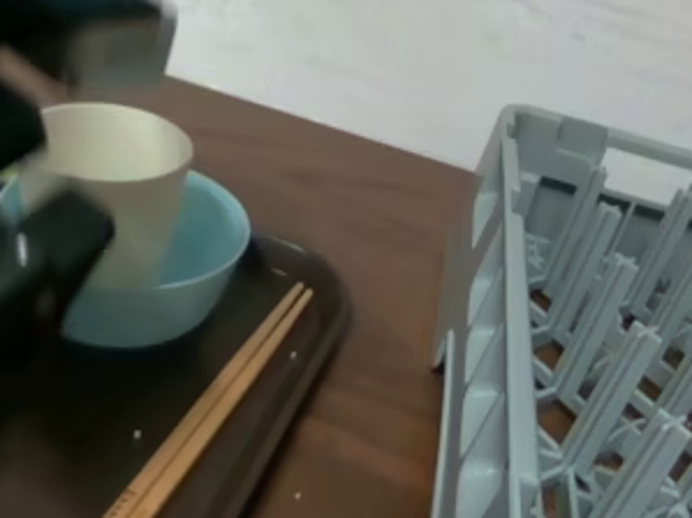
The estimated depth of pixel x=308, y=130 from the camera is 61.2 centimeters.
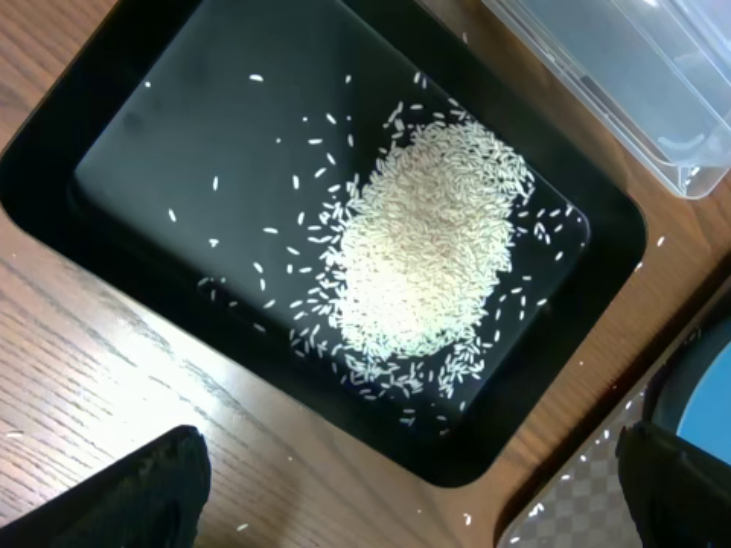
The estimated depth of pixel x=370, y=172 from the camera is 27.1 centimeters.
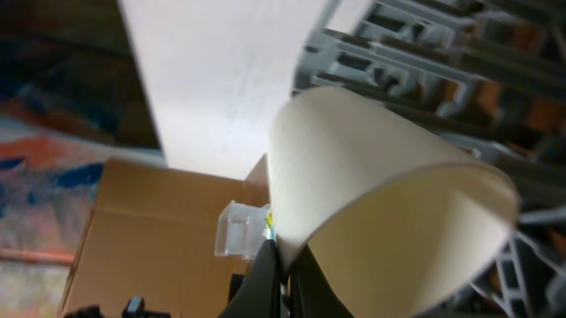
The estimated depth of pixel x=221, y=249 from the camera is 93.1 centimeters.
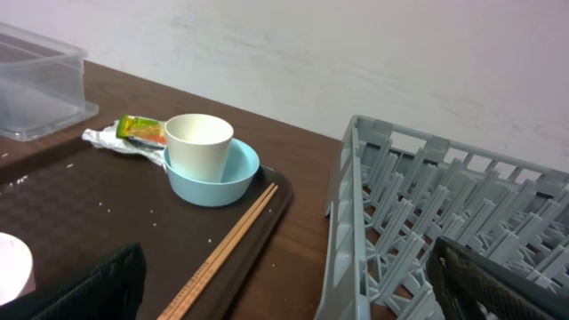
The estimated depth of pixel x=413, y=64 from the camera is 52.4 centimeters.
